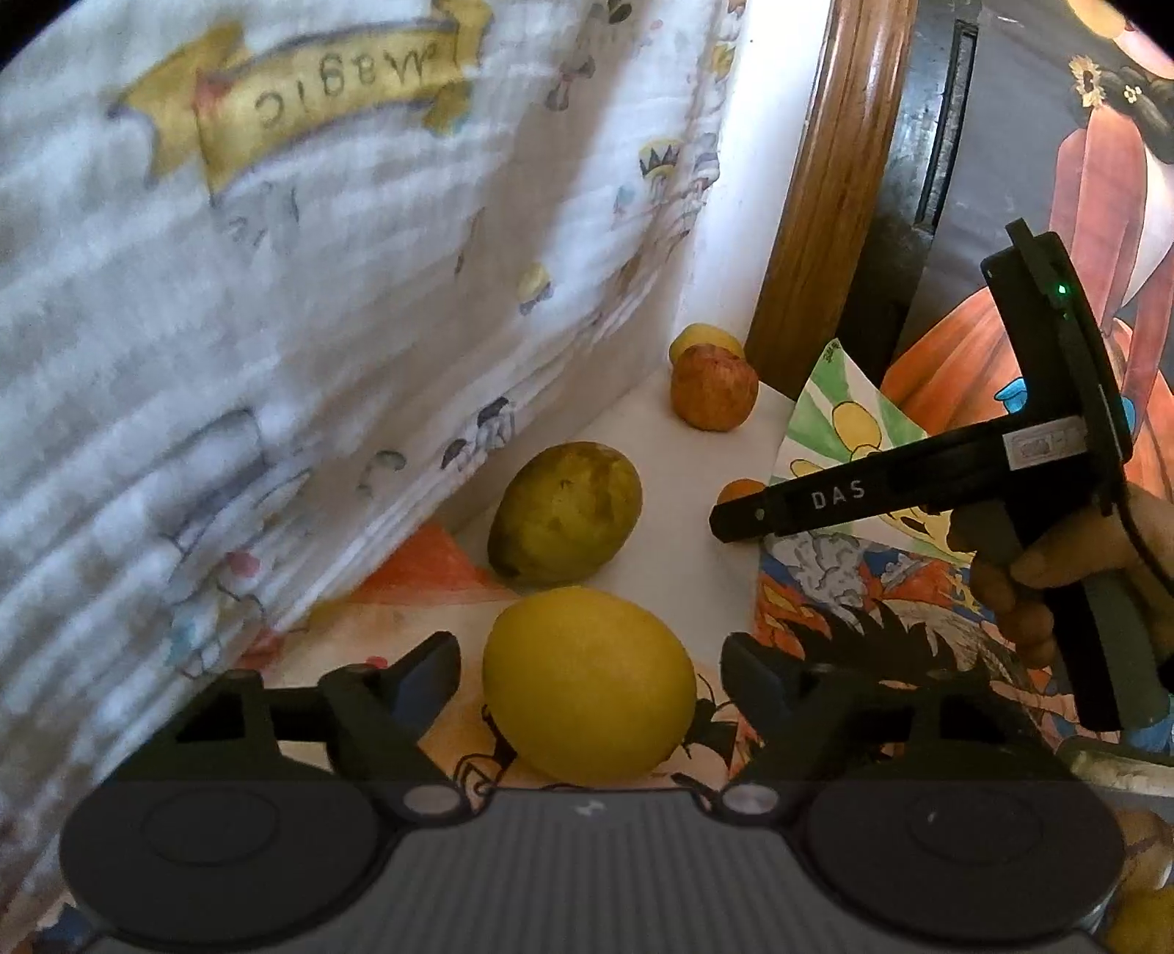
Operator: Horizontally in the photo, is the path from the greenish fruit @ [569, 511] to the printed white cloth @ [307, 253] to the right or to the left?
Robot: left
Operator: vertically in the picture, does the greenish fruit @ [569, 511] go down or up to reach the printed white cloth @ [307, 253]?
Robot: up
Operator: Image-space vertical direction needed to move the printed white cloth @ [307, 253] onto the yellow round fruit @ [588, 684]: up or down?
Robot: down
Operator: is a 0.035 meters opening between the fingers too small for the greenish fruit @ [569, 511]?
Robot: yes
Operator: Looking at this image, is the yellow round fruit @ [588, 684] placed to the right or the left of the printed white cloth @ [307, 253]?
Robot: right
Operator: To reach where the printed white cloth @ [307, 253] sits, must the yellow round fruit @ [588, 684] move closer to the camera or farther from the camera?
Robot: closer
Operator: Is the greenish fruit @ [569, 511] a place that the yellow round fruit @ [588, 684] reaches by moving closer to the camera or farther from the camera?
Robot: farther
